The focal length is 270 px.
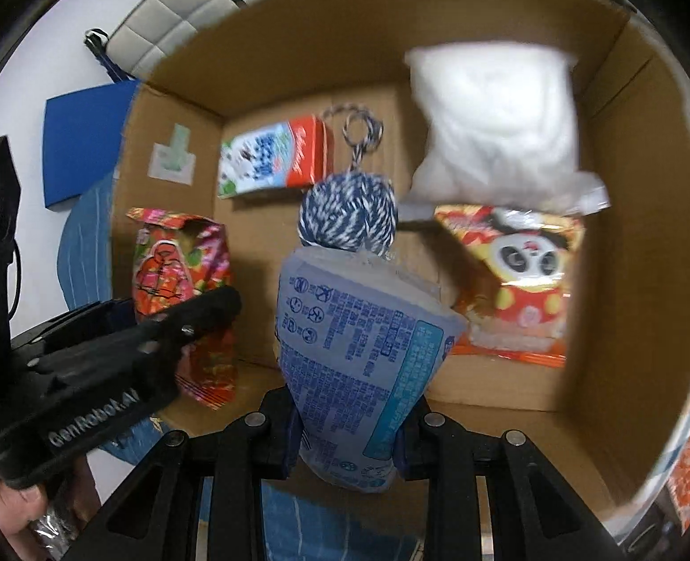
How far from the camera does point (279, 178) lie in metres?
0.166

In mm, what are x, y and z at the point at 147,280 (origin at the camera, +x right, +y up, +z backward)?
(-95, 1, -108)

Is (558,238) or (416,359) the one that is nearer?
(416,359)

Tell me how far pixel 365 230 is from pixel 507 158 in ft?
0.271

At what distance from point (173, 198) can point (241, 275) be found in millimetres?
93

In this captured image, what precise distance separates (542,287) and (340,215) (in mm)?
109

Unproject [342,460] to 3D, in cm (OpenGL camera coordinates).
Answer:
(-0.1, -6.4, -8.3)

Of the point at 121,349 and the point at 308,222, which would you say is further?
the point at 308,222

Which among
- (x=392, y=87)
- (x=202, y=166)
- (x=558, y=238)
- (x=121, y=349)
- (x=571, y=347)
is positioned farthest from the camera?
(x=202, y=166)

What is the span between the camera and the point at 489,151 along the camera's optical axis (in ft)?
0.338

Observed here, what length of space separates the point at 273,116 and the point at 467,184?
0.173 metres

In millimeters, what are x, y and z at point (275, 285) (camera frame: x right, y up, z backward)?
(-55, -4, -212)

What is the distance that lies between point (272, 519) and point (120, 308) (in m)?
0.336

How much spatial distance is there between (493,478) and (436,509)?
0.095 feet

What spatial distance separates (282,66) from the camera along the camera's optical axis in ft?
0.486

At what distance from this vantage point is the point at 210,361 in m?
0.110

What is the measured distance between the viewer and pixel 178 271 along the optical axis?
10.5cm

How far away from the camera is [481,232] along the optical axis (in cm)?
12.3

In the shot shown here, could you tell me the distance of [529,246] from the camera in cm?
11.0

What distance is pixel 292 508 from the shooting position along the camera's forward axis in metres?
0.236

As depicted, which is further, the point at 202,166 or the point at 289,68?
the point at 202,166

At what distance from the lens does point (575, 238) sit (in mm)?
103

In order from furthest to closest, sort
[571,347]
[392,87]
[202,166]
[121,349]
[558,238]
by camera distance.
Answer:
[202,166]
[392,87]
[571,347]
[558,238]
[121,349]
